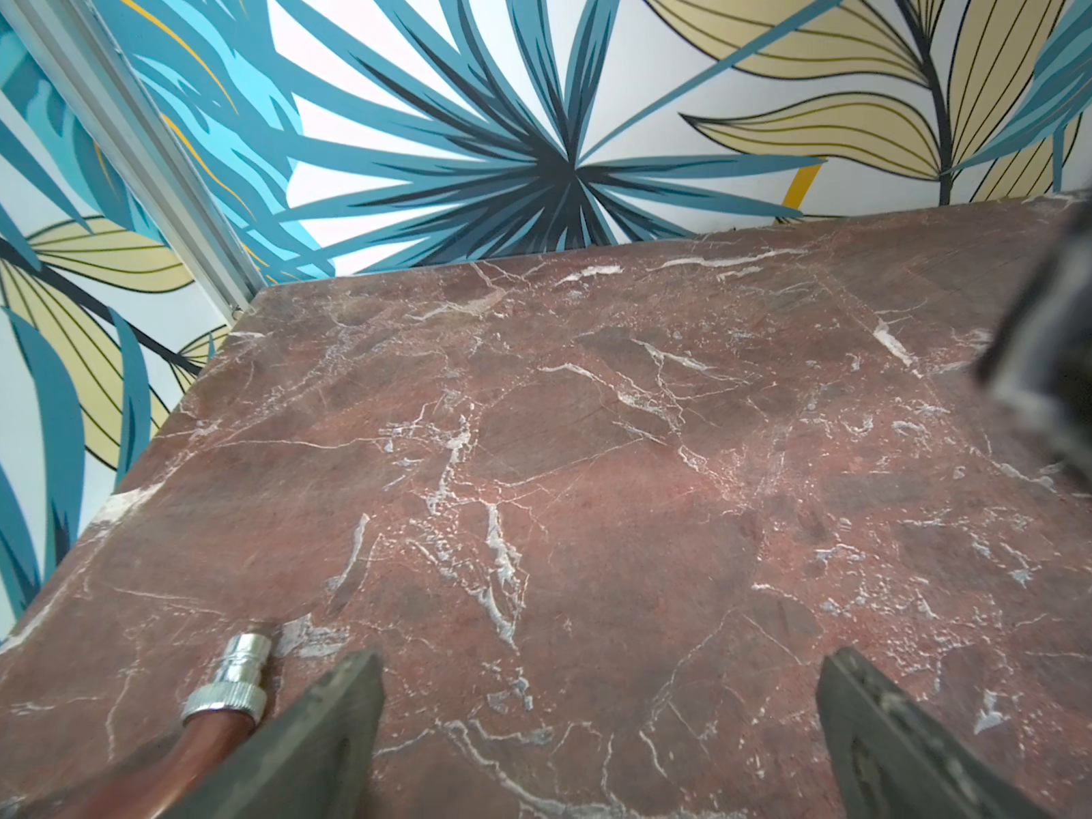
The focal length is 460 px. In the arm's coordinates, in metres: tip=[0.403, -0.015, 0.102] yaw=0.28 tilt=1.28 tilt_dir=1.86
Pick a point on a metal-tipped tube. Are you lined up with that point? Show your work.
Metal-tipped tube: at (229, 686)
Spot straight below the gripper: (611, 770)
Gap right in the image ≈ -0.138 m
Gap up in the image ≈ 0.022 m
Image right, in the arm's axes = (cos(yaw), sin(yaw)) = (cos(0.28), sin(0.28)) = (0.961, 0.276)
Image up, in the arm's axes = (-sin(yaw), cos(yaw)) = (-0.276, 0.961)
Move = gap right × image right + gap up × image up = -0.138 × (0.961, 0.276) + 0.022 × (-0.276, 0.961) = (-0.139, -0.017) m
Target = tip + move = (0.403, -0.015) + (-0.139, -0.017) = (0.264, -0.032) m
Length of the move = √((-0.139)² + (-0.017)²) = 0.140 m
Lined up (within 0.02 m)? 0.140 ≥ 0.02, so no
